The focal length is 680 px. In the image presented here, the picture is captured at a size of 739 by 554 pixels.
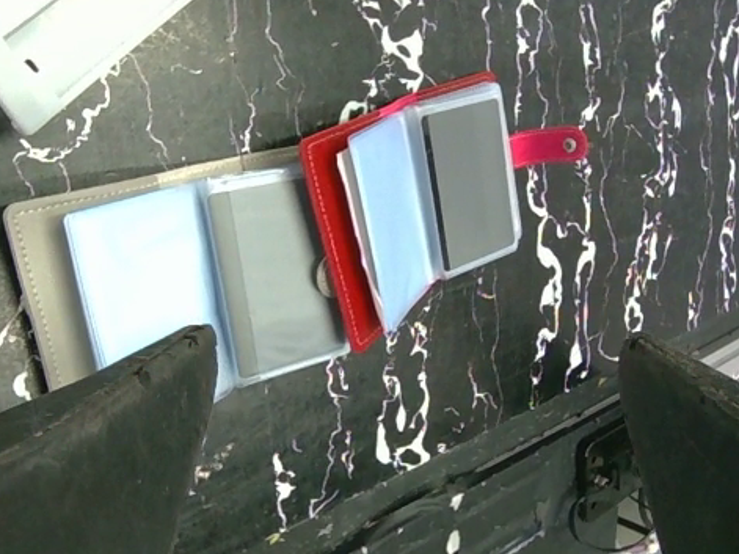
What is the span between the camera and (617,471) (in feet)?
1.743

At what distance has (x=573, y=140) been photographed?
0.391m

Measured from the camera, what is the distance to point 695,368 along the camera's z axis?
0.361ft

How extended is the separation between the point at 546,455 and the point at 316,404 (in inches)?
8.56

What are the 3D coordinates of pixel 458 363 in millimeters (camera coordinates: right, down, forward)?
(56, 53, 418)

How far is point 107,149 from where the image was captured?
27.8 centimetres

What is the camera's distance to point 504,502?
1.547 ft

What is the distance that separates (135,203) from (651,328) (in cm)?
43.7

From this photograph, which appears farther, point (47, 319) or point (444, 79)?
point (444, 79)

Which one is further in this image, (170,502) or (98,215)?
(98,215)

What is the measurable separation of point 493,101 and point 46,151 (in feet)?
0.724

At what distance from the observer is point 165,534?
127 millimetres

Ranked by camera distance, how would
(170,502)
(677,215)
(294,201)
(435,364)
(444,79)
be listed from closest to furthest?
(170,502) < (294,201) < (444,79) < (435,364) < (677,215)

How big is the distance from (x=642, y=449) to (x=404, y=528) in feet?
1.024

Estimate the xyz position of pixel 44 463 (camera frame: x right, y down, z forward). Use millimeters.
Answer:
(-40, 23, 88)

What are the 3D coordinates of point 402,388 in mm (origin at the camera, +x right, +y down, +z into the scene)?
(20, 64, 393)

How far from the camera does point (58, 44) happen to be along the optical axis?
22.3 centimetres

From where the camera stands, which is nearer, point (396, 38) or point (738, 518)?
point (738, 518)

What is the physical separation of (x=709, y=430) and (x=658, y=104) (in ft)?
1.531

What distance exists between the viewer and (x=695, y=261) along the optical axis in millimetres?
576

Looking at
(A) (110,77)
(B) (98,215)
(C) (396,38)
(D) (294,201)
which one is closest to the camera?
(B) (98,215)

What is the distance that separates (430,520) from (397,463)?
59 millimetres

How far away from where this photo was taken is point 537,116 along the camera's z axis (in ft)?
1.391
